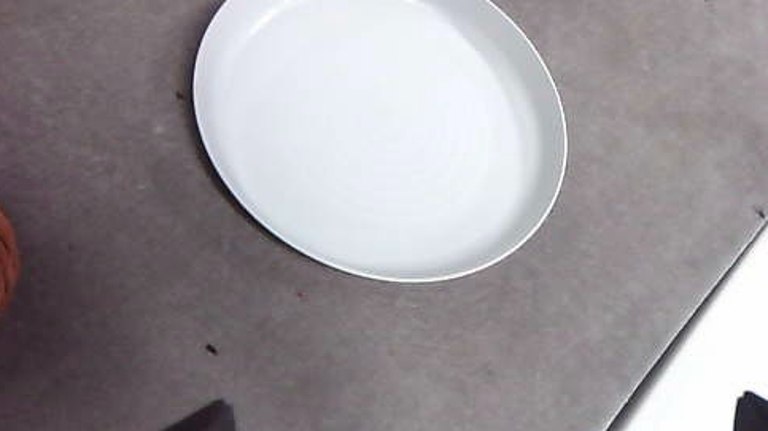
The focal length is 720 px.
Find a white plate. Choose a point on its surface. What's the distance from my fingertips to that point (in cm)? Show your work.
Where the fingertips would meet: at (493, 416), depth ~ 12.3 cm
White plate: at (377, 113), depth ~ 36.9 cm
Forward = object depth - fingertip depth = 36.9 - 12.3 = 24.6 cm
Right of the fingertips ~ -5.7 cm
Down from the fingertips ~ -9.6 cm
Straight-line distance = sqrt(forward**2 + right**2 + down**2) = sqrt(24.6**2 + (-5.7)**2 + (-9.6)**2) = 27.0 cm
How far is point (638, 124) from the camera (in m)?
0.435
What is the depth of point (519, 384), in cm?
34.6
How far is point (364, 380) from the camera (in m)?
0.320
